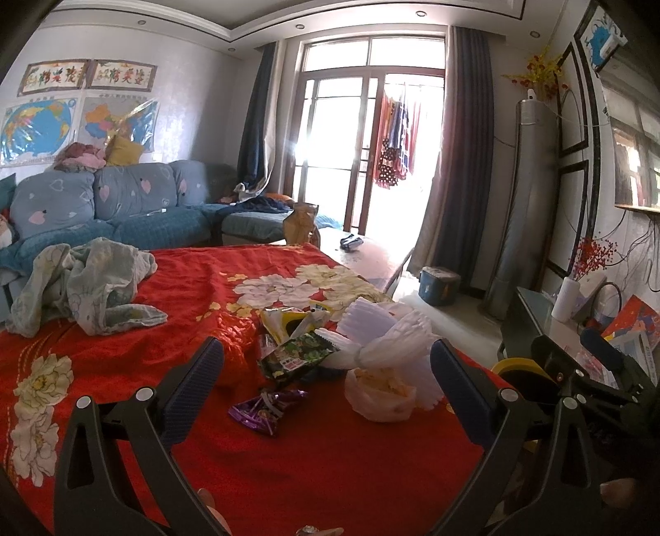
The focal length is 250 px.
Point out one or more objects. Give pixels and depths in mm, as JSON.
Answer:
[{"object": "blue sofa", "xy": [124, 206], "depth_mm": 1758}, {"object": "yellow packet", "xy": [285, 322], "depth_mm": 339}, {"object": "purple wrapper", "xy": [264, 410], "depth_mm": 207}, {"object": "brown paper bag", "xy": [301, 225], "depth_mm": 1157}, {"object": "small white plastic bag", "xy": [382, 392], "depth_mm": 220}, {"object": "red flowered cloth", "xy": [289, 474], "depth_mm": 155}]

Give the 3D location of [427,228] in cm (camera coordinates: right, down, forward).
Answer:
(83.6, -36.1, 203.6)

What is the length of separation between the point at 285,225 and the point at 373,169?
167.9cm

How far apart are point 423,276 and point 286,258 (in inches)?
60.17

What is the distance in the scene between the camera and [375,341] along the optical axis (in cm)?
24.4

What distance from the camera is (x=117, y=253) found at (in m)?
0.34

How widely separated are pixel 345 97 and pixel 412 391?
2.92 metres

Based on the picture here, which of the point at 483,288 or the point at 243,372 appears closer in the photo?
the point at 243,372

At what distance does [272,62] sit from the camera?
7.291ft

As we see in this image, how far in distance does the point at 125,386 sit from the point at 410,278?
2.30 meters

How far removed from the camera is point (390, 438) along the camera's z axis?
20.2 cm

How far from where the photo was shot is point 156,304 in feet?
1.19

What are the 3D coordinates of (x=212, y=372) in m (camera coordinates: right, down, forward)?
(-0.048, 0.042, 0.091)

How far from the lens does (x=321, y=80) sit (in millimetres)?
2367

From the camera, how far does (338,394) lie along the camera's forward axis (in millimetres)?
256

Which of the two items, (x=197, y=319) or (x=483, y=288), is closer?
(x=197, y=319)

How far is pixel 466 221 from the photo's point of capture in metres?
1.84
